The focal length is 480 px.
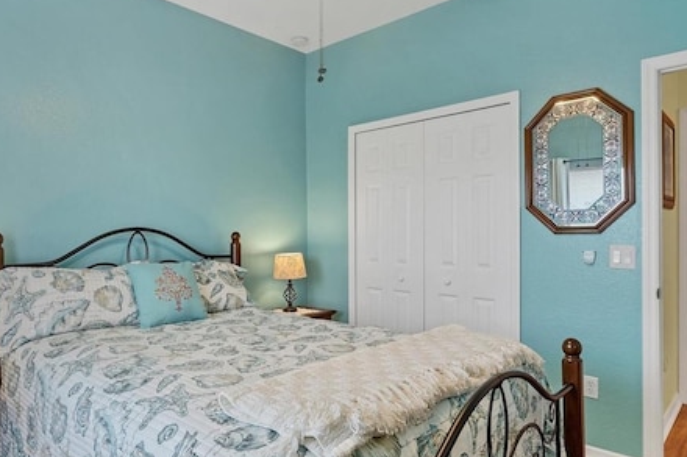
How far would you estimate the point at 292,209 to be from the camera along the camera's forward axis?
14.0ft

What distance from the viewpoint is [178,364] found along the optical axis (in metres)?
1.84

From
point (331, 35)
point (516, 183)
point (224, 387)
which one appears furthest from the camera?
point (331, 35)

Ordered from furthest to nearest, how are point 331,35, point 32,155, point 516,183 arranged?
point 331,35 → point 516,183 → point 32,155

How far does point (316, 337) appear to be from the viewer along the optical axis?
2403mm

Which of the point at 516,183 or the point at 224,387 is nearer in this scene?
the point at 224,387

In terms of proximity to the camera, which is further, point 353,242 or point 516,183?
point 353,242

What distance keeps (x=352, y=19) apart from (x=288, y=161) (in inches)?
49.5

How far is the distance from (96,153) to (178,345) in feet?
4.86

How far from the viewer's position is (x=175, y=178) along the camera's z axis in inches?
132

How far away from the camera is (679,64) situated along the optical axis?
2660 millimetres

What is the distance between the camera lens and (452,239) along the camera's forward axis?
3.47m

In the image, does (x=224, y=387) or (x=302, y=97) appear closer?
(x=224, y=387)

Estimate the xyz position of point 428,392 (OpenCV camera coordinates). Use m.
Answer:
(0.24, 0.48, 1.44)

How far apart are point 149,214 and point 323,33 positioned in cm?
208

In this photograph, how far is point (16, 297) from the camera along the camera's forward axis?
2.23m

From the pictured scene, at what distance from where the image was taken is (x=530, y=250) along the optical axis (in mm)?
3138

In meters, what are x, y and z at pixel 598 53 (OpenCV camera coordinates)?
(1.42, -0.99, 2.90)

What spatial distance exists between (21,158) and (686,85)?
14.3ft

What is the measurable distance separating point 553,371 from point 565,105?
1608 millimetres

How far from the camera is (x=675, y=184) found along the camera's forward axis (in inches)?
138

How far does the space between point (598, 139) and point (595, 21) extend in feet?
2.21

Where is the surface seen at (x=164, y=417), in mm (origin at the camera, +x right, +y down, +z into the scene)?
(-539, 568, 1379)
